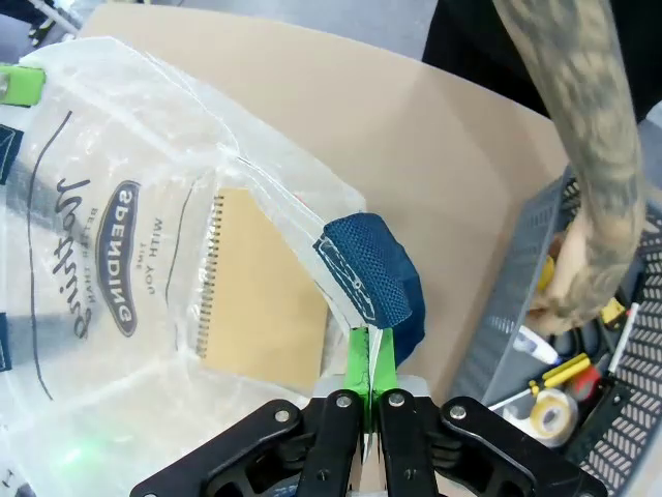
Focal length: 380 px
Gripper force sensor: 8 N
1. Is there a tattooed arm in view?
Yes, there is.
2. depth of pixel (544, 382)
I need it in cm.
31.3
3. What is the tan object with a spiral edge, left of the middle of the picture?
It is a spiral-bound notebook.
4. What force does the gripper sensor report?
The gripper force sensor reads 8 N.
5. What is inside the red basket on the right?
The basket is grey, not red; it holds tape, tools and other small items.
